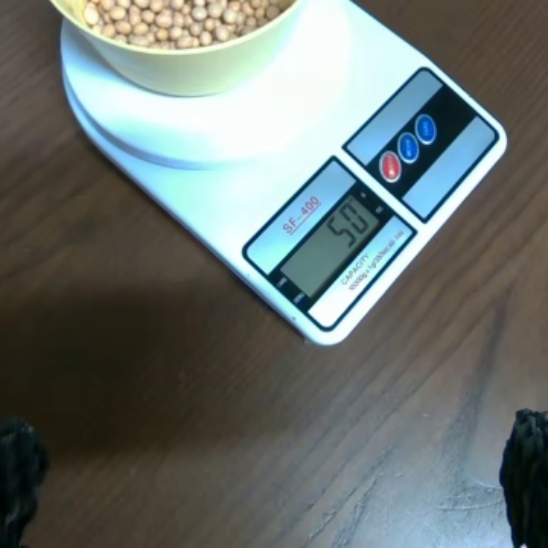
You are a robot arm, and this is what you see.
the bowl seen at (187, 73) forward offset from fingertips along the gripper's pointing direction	15.6 cm
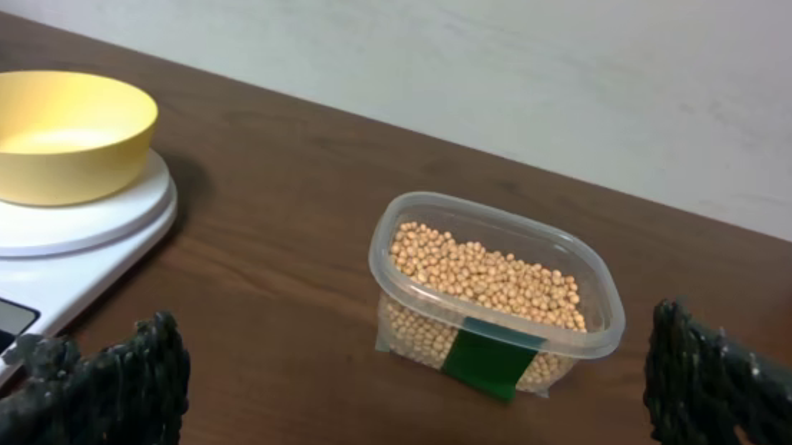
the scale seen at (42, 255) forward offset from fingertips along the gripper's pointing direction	15.3 cm
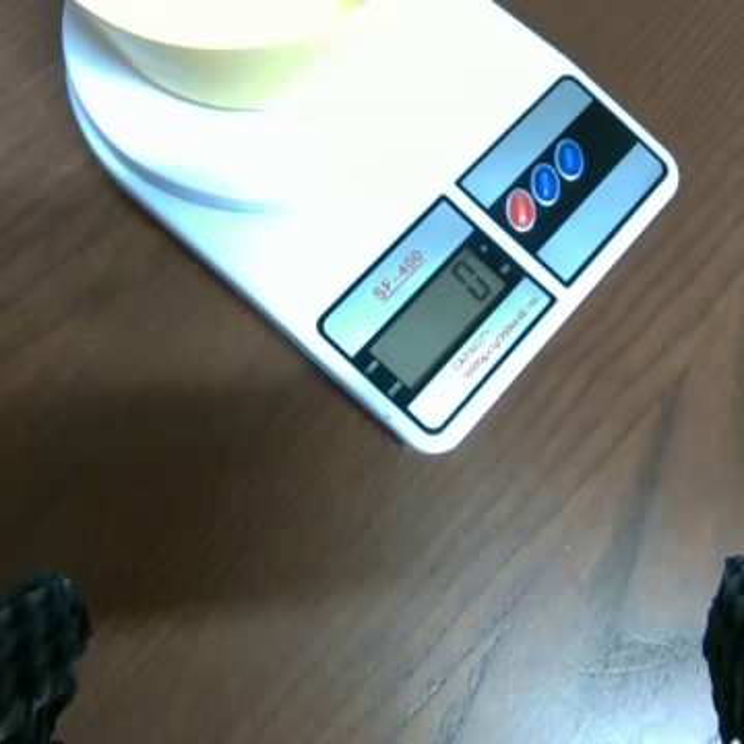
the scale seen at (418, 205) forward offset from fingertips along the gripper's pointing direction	16.9 cm
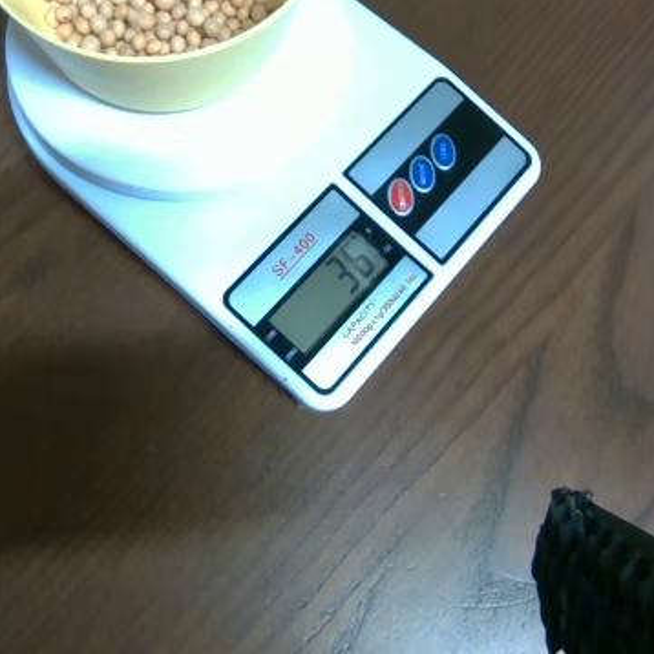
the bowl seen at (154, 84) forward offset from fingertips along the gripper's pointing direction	15.5 cm
